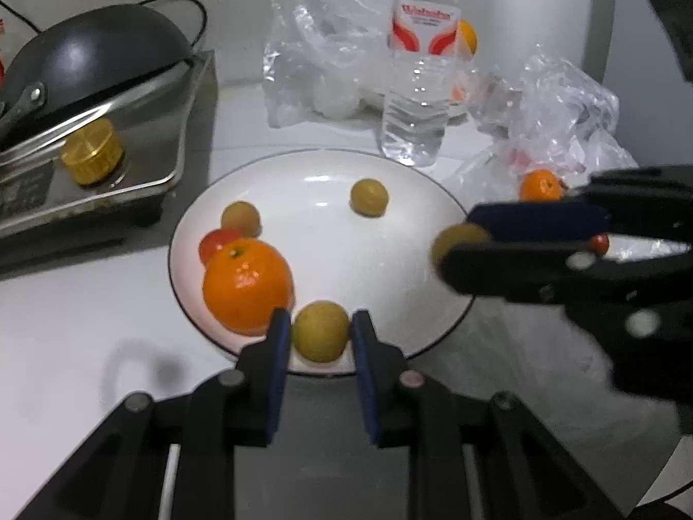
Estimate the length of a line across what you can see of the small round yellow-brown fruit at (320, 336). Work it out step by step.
Real size ≈ 2.4 cm
Edge pixels: (320, 300), (320, 363)
Size in pixels = 363 - 300 = 63 px
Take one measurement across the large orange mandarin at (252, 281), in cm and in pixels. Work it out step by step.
Real size ≈ 4.2 cm
Edge pixels: (214, 315), (281, 256)
Size in pixels = sqrt((281 - 214)^2 + (315 - 256)^2) = 89 px
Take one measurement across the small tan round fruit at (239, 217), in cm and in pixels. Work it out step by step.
Real size ≈ 2.5 cm
Edge pixels: (223, 211), (260, 225)
Size in pixels = sqrt((260 - 223)^2 + (225 - 211)^2) = 40 px
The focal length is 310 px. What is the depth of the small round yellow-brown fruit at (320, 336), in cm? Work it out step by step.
Depth = focal length * real size / size in pixels = 310 * 2.4 / 63 = 11.8 cm
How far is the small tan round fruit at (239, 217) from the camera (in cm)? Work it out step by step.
Depth = focal length * real size / size in pixels = 310 * 2.5 / 40 = 19.4 cm
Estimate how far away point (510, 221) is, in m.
0.106
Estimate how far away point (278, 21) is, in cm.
28.7
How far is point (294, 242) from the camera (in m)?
0.201
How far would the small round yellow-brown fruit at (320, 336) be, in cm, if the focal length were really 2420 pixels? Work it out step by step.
Depth = focal length * real size / size in pixels = 2420 * 2.4 / 63 = 92.2 cm
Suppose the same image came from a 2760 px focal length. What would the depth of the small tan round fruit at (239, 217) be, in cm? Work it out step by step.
Depth = focal length * real size / size in pixels = 2760 * 2.5 / 40 = 172.5 cm
